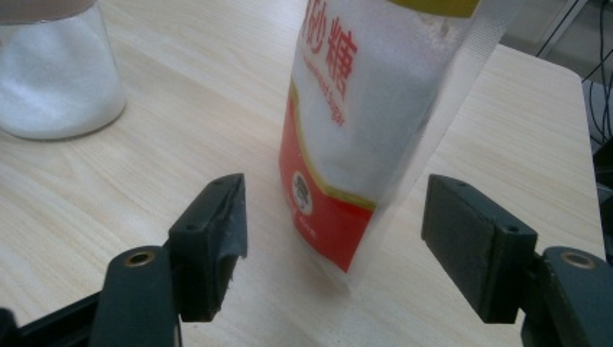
Would you say the point at (x=90, y=181) sits under 9cm away from the camera? Return a boolean.
false
How much distance separates the camera from the point at (x=227, y=45)? In centimeters, please. Tell me briefly.
It's 33.5cm away.
Estimate the camera's range to the point at (x=278, y=70). In centimeters, please. Tell me briefly.
31.2cm, roughly.
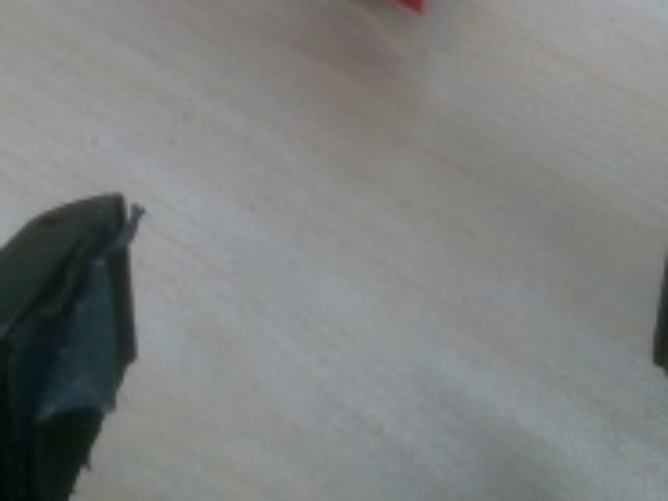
Would you say the point at (x=397, y=157) sits under 38cm away from the camera? Return a boolean.
true
How much distance separates the camera from the point at (x=81, y=324)? In centimeters, please. Tell me briefly.
It's 7.9cm away.
Estimate the camera's range to the point at (x=582, y=441). In centimeters, please. Tell me briefly.
13.5cm, roughly.
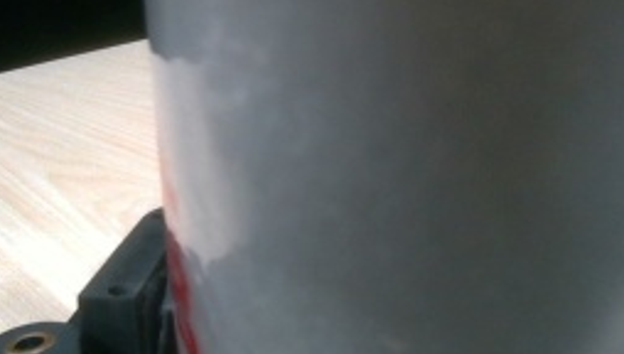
Would you say the point at (x=45, y=70) sits under 100cm away from the camera? Return a boolean.
true
How much distance separates the camera from the point at (x=3, y=102)? In centimeters, please. Tell me briefly.
It's 45.3cm away.
Estimate the camera's range to the point at (x=94, y=205). In centimeters, please. Tell me briefly.
28.6cm, roughly.
